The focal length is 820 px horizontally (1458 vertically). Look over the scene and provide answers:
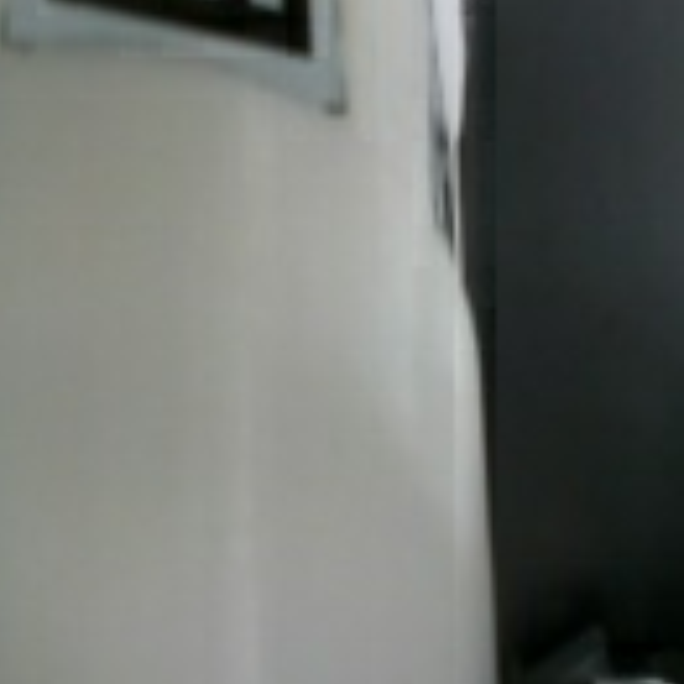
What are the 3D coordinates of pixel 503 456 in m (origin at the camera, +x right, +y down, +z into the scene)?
(0.089, 0.036, 0.447)

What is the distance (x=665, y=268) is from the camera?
40.9 cm

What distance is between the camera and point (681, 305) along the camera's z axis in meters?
0.421

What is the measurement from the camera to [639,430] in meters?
0.456

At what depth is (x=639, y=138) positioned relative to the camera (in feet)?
1.224

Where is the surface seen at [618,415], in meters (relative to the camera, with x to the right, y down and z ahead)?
(0.154, 0.023, 0.448)

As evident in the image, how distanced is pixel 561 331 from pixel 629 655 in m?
0.190

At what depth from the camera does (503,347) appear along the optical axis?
0.413 metres

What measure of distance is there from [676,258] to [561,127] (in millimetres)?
89

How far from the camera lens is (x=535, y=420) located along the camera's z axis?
1.439 ft

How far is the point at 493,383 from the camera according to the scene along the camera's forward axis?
0.422m

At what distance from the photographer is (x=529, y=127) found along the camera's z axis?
1.187 ft

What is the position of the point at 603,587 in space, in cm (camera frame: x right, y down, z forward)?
(16.5, 8.7, 51.1)

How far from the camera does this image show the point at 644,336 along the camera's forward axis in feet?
1.399
